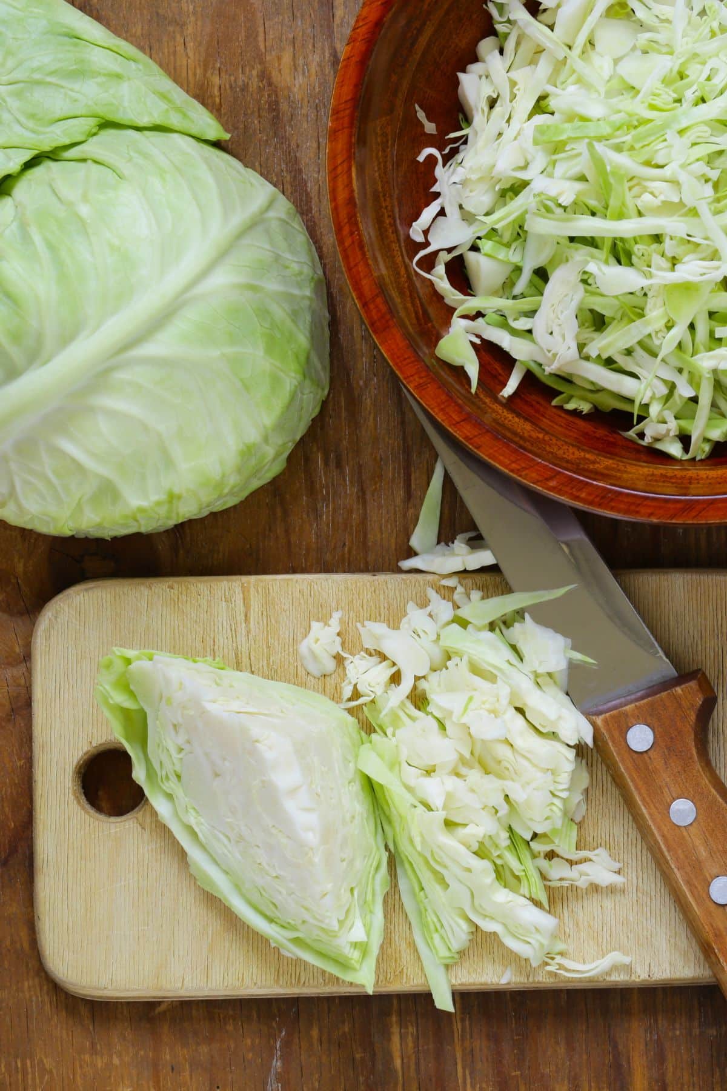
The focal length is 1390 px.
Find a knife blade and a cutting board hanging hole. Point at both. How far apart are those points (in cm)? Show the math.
Knife blade: at (552, 564), depth ~ 46.5 cm
Cutting board hanging hole: at (107, 784), depth ~ 50.1 cm
Offset in the image plane ~ 17.5 cm
Depth offset = 50.1 - 46.5 = 3.6 cm
Distance = sqrt(offset in the image plane**2 + depth offset**2) = sqrt(17.5**2 + 3.6**2) = 17.9 cm
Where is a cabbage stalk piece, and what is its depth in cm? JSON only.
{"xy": [260, 799], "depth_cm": 45.3}
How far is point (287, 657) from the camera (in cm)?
48.6
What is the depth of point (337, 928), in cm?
45.9
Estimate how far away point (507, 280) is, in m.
0.43
